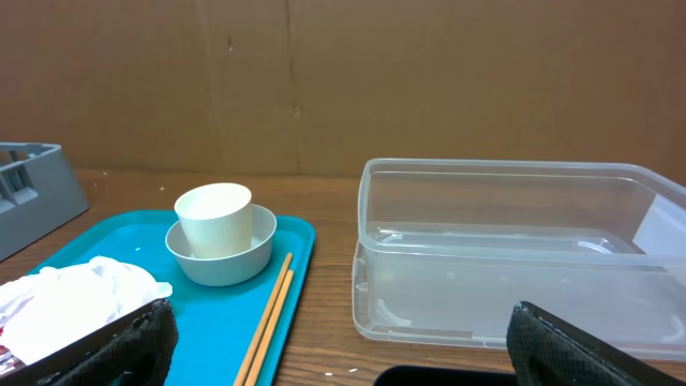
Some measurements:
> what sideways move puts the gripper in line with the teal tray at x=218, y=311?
Left 12.2 cm
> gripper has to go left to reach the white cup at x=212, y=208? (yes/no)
Yes
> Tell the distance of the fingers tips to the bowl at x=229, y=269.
About 28.2 cm
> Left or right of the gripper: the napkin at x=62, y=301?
Left
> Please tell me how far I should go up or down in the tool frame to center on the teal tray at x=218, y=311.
Down 17.9 cm
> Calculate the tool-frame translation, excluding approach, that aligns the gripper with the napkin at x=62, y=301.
Left 24.3 cm; down 14.2 cm
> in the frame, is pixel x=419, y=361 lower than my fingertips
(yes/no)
Yes
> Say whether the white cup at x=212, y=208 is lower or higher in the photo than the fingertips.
Higher
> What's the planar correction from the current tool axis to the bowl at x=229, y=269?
Left 11.2 cm; down 14.6 cm
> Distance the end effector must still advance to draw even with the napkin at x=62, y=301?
About 16.0 cm
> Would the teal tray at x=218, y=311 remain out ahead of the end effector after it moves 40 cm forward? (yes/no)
No
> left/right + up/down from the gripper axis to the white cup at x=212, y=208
Left 12.9 cm; down 8.9 cm
